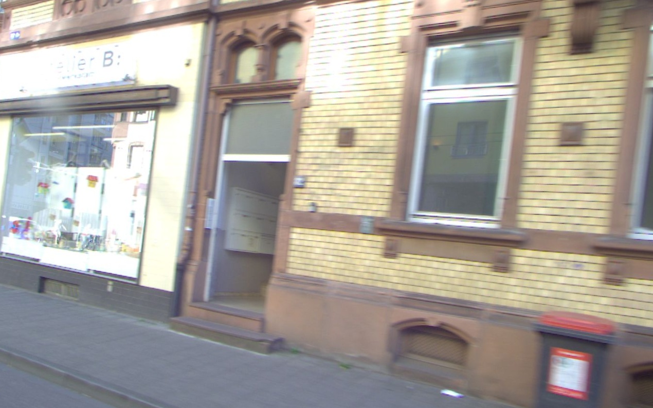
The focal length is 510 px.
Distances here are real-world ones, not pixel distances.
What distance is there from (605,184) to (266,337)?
4076 millimetres

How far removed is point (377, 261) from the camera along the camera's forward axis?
6.20 meters

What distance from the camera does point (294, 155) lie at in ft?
22.6

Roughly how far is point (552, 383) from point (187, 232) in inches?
200

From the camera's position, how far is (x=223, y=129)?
25.2 feet

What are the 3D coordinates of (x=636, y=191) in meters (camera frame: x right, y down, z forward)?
(3.04, -0.10, 5.40)

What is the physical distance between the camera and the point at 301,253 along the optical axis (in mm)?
6655

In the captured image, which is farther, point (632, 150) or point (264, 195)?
point (264, 195)

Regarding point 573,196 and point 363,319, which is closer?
point 573,196

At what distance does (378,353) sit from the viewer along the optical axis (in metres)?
5.91

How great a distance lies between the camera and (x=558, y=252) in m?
5.39

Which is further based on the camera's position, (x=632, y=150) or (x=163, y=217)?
(x=163, y=217)

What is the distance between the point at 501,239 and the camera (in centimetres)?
553

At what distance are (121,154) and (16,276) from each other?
18.0 ft

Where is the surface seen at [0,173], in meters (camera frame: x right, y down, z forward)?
(-6.50, -0.61, 9.64)

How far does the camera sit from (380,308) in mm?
5986

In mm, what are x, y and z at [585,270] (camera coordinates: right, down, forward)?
(2541, 651, 5260)

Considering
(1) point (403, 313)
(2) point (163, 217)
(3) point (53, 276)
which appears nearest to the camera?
(1) point (403, 313)

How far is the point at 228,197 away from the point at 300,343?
3239mm

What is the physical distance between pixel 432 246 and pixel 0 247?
27.7ft

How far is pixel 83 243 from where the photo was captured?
8960mm

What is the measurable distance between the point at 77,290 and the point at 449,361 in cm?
634

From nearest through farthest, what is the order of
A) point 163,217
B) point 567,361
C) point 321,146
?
point 567,361 → point 321,146 → point 163,217
